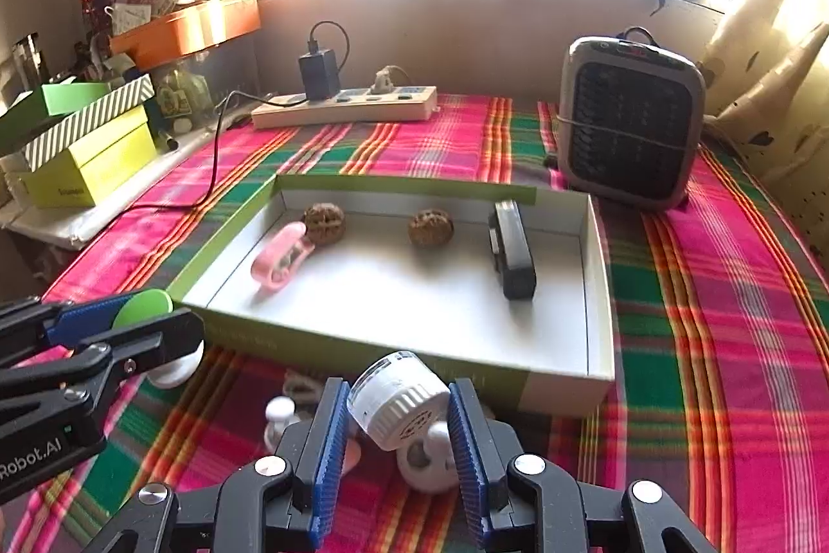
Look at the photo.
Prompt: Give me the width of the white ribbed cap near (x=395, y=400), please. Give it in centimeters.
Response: 2.5 cm.

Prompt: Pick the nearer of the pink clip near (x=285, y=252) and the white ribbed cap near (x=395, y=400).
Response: The white ribbed cap.

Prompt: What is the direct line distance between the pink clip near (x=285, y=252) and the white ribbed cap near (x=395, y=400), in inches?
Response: 6.5 in.

